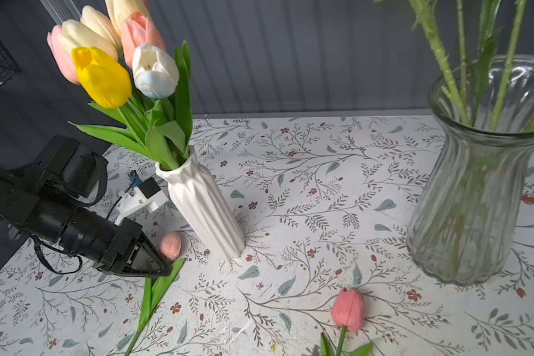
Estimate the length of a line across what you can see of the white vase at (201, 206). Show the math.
Actual size: about 5.7 cm
Edge pixels: (184, 217), (222, 195)
Apparent size = sqrt((222 - 184)^2 + (217 - 195)^2) = 44 px
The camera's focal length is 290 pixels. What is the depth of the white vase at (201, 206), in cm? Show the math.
Depth = focal length * actual size / apparent size = 290 * 5.7 / 44 = 37.6 cm
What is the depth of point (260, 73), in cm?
62.7
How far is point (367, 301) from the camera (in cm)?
36.3
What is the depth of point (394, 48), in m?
0.494
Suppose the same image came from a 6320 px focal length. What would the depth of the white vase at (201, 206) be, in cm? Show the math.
Depth = focal length * actual size / apparent size = 6320 * 5.7 / 44 = 818.7 cm
